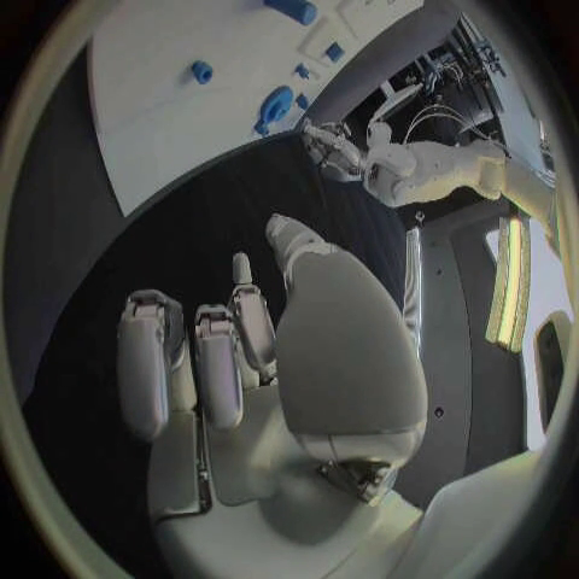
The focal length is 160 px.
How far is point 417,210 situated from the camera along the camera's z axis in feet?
6.87

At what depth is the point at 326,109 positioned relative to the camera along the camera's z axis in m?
0.35

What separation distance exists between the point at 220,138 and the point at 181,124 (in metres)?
0.08

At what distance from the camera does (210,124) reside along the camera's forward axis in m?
0.14

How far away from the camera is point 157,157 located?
0.12 meters

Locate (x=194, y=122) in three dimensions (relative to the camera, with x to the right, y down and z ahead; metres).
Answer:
(-0.097, -0.144, 0.123)

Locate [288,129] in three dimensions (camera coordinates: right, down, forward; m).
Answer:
(0.010, -0.316, 0.329)

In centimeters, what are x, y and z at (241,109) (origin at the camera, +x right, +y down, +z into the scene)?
(-5.7, -19.2, 16.1)

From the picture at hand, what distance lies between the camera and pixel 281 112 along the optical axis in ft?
0.66

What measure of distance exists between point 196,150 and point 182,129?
0.152 feet

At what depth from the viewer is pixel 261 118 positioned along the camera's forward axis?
0.669ft

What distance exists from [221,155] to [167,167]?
0.11 meters

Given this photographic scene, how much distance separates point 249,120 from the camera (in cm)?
19.3

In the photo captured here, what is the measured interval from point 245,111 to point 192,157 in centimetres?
8.9

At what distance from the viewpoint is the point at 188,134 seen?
0.428 feet

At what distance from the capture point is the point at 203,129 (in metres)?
0.14
